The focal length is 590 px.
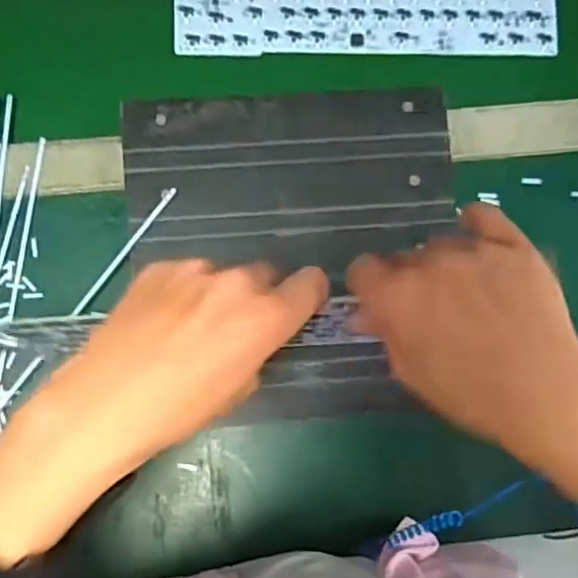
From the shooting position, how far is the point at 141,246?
1.478 ft

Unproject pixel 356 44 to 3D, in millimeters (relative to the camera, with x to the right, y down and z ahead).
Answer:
(55, -194, 523)

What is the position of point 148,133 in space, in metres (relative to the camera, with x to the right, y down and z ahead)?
(-0.106, -0.113, 0.472)

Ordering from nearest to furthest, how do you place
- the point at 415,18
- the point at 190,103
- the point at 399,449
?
the point at 399,449
the point at 190,103
the point at 415,18

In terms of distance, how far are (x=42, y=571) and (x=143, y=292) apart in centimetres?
11.3

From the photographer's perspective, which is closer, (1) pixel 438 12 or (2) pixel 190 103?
(2) pixel 190 103

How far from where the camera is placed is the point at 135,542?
414 mm

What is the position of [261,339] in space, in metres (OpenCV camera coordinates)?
(-0.011, 0.021, 0.227)

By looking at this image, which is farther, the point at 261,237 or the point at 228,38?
the point at 228,38

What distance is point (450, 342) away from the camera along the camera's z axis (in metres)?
0.23

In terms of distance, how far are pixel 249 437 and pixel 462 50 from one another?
0.36 meters

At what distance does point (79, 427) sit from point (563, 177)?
1.437 feet

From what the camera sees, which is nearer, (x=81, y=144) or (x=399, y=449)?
(x=399, y=449)

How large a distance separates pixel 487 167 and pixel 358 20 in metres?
0.16

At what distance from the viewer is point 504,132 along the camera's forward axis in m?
0.50

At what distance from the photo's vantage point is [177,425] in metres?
0.21

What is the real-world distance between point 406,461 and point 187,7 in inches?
15.67

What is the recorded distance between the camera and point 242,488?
435 mm

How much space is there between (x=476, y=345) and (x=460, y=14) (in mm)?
398

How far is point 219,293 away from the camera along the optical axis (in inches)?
8.80

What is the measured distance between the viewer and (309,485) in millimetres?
437

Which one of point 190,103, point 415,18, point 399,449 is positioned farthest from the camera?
point 415,18

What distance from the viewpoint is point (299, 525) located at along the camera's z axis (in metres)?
0.43
